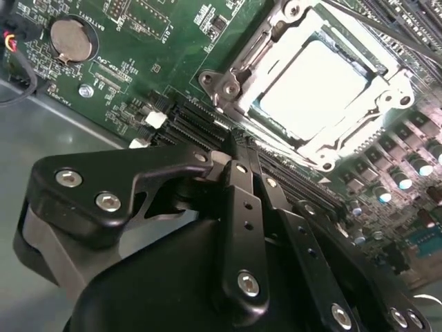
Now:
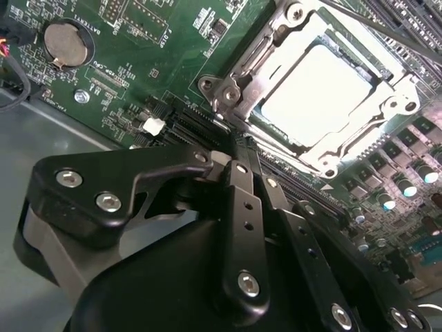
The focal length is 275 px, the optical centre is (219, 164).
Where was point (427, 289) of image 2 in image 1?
[422, 280]
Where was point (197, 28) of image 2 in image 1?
[198, 24]
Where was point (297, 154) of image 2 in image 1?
[295, 147]
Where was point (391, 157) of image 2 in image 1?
[386, 150]
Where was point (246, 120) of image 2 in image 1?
[246, 114]
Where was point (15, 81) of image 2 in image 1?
[22, 75]
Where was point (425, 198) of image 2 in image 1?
[420, 191]
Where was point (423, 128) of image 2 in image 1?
[417, 122]
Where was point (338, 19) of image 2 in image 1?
[334, 15]
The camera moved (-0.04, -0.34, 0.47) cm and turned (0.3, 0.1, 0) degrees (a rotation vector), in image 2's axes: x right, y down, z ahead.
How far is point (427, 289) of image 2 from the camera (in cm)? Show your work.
Match in image 1: (422, 280)
Lens distortion: small
Corrected for the turn = (422, 280) rotated by (-0.3, -0.1, 0) degrees = (422, 282)
Shift in y = 282 - 289 = -7 px, too small to triangulate
Estimated depth ≈ 19.5 cm
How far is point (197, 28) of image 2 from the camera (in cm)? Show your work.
Match in image 1: (198, 24)
Lens distortion: small
Corrected for the turn = (198, 24) rotated by (-0.3, -0.1, 0) degrees = (198, 26)
Shift in y = 26 - 28 = -2 px, too small to triangulate
Estimated depth ≈ 12.8 cm
